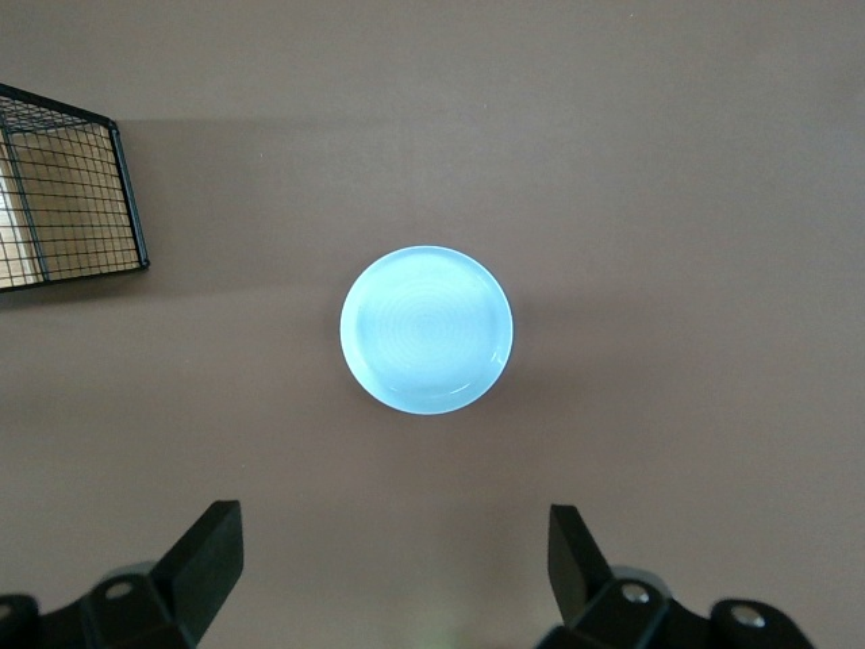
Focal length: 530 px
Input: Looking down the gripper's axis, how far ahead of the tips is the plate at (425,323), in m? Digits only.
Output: 0.416
